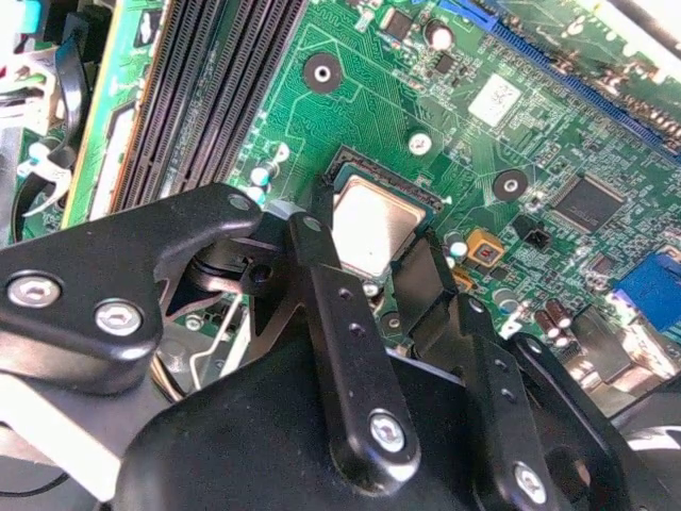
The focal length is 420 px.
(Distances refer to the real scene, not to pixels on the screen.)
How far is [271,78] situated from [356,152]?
0.036m

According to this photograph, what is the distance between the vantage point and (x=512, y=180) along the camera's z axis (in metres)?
0.146

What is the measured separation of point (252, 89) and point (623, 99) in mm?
99

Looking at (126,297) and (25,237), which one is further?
(25,237)

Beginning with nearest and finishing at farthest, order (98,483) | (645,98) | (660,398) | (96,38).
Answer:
(98,483)
(645,98)
(96,38)
(660,398)

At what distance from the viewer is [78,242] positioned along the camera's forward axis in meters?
0.071

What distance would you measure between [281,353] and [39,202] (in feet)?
0.414

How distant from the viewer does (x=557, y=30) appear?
78 millimetres

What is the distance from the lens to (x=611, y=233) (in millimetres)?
157

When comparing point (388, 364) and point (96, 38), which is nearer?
point (388, 364)

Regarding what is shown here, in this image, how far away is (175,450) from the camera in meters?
0.052

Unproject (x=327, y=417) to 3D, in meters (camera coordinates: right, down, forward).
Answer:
(-0.002, 0.026, 0.066)

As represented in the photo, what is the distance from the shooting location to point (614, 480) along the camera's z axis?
8.7 centimetres

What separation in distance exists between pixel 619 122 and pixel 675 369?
0.308 feet

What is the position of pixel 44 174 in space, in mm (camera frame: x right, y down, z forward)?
(-95, -26, 134)

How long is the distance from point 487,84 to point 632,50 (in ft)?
0.235

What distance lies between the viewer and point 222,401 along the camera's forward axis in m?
0.061

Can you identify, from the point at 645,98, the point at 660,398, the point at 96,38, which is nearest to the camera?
the point at 645,98

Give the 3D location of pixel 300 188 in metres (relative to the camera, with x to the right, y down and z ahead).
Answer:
(-0.014, -0.023, 0.150)

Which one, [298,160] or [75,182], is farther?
[298,160]

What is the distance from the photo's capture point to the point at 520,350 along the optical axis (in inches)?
4.57

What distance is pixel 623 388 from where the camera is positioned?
0.155 metres

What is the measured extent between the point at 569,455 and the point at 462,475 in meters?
0.043
